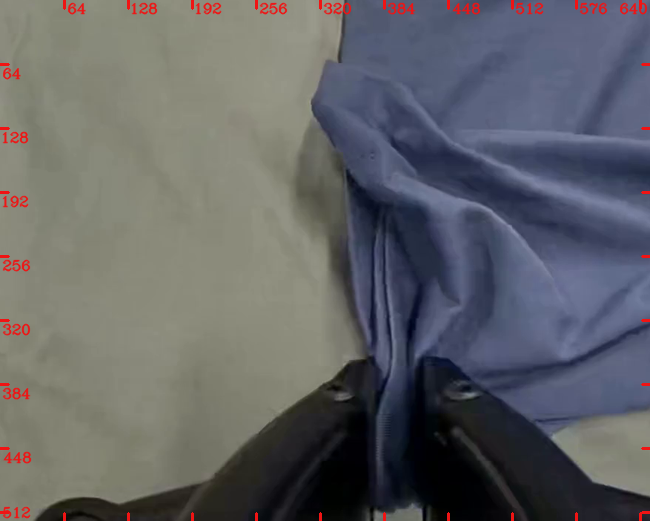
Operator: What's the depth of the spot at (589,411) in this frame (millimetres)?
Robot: About 138mm from the camera.
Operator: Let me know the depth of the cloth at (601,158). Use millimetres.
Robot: Somewhere near 163mm.
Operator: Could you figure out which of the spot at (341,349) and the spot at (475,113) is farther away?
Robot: The farther one is the spot at (475,113).
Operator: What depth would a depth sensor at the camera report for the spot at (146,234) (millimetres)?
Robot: Roughly 191mm.
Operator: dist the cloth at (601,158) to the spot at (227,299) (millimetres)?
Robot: Somewhere around 178mm.
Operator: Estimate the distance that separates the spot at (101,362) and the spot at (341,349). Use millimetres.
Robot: Approximately 106mm.
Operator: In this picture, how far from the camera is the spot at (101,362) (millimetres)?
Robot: 171mm or so.
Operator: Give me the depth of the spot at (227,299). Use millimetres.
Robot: The spot at (227,299) sits about 173mm away.
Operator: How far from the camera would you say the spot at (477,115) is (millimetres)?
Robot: Depth: 191mm.
